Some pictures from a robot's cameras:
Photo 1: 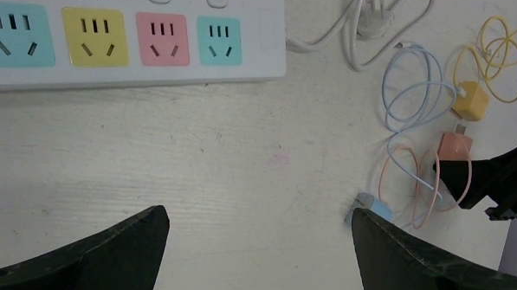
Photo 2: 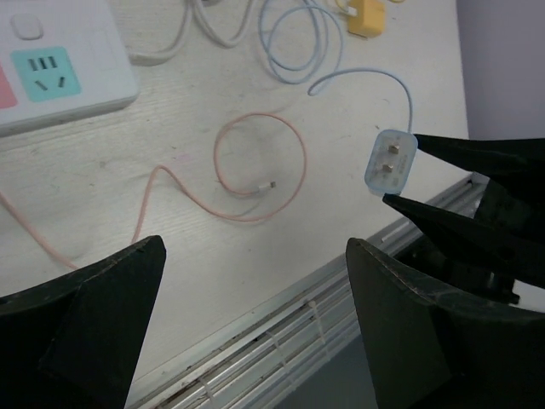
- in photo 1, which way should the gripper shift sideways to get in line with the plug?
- right
